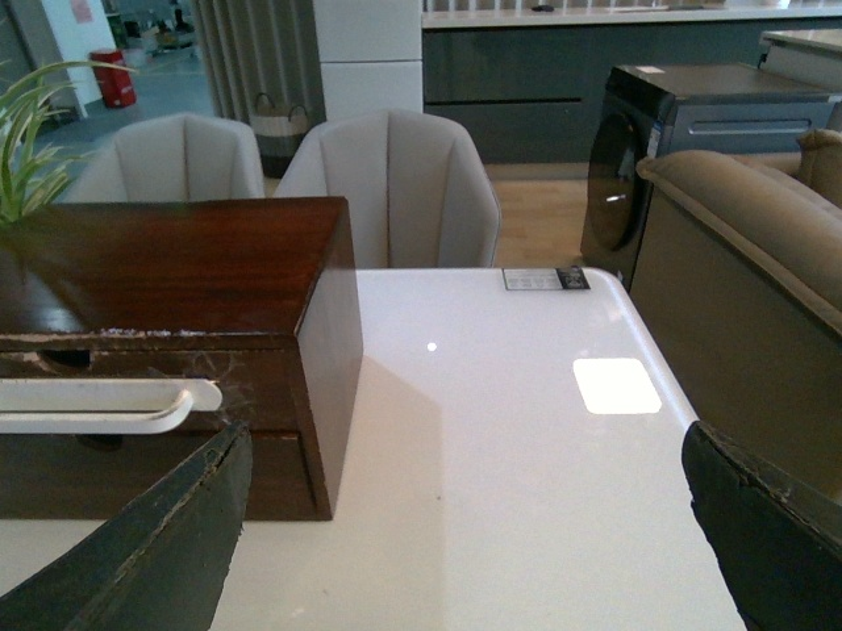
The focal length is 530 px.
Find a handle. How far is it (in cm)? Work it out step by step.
Position in the image: (105, 404)
Edges: (111, 379), (111, 434)
Apparent size = 434 − 379 = 55 px
Actual size ≈ 4.0 cm
Distance from the camera = focal length × actual size / apparent size = 530 × 4.0 / 55 = 38.5 cm
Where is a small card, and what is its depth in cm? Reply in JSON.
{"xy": [546, 278], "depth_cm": 86.8}
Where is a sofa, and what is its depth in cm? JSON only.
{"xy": [750, 264], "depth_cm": 123.4}
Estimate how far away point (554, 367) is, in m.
0.682
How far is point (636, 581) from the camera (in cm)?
43.4
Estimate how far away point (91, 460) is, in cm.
42.9
